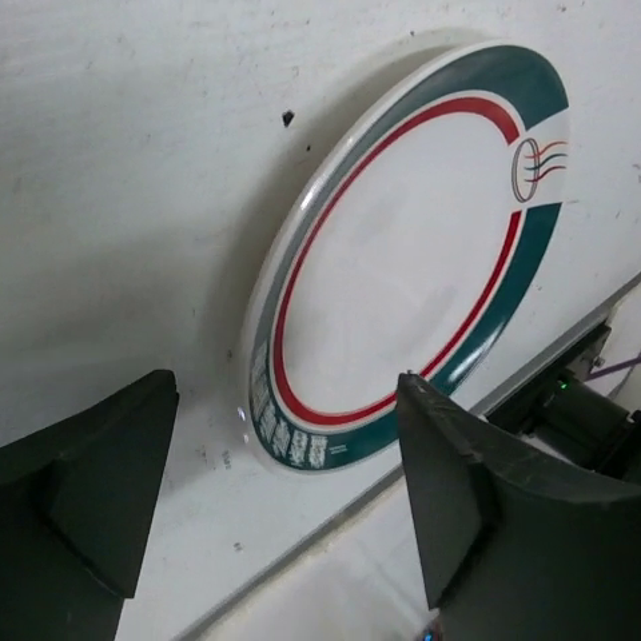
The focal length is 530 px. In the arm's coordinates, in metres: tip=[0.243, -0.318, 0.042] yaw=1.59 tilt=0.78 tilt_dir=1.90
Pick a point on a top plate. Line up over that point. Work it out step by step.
Top plate: at (399, 267)
Going straight down, the gripper lands at: (248, 357)
Error right in the picture ≈ 0.082 m
Error up in the picture ≈ -0.007 m (measured parallel to the ground, though from here the point appears above the landing spot)
Picture right, in the arm's axes = (cos(yaw), sin(yaw)) = (cos(1.59), sin(1.59)) = (-0.019, 1.000)
Picture up, in the arm's axes = (-sin(yaw), cos(yaw)) = (-1.000, -0.019)
Move = error right × picture right + error up × picture up = 0.082 × (-0.019, 1.000) + (-0.007) × (-1.000, -0.019) = (0.005, 0.082) m
Target = tip + move = (0.243, -0.318) + (0.005, 0.082) = (0.248, -0.236) m
Length of the move = √(0.005² + 0.082²) = 0.082 m
Lined up to begin with (within 0.02 m)? 0.082 ≥ 0.02, so no
